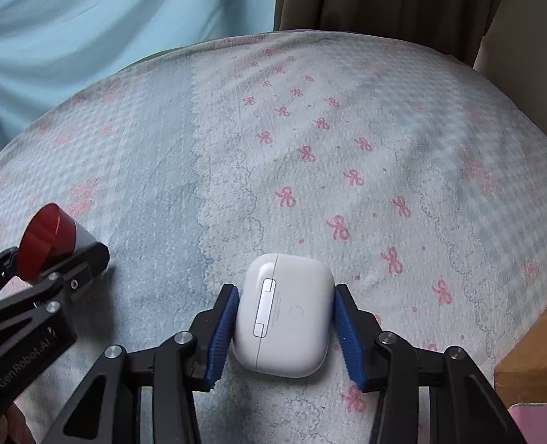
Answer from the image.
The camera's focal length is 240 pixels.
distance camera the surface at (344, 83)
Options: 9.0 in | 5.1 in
9.0 in
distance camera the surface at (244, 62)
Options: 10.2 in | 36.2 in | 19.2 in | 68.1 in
10.2 in
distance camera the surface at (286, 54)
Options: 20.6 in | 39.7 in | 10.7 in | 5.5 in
10.7 in
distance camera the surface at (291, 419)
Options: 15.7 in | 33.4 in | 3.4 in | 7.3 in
3.4 in
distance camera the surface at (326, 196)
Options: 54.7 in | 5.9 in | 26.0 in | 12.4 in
5.9 in
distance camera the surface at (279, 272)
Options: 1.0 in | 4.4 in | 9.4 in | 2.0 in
4.4 in
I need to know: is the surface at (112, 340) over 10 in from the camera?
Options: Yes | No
No
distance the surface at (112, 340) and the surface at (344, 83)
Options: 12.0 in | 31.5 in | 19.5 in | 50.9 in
12.0 in
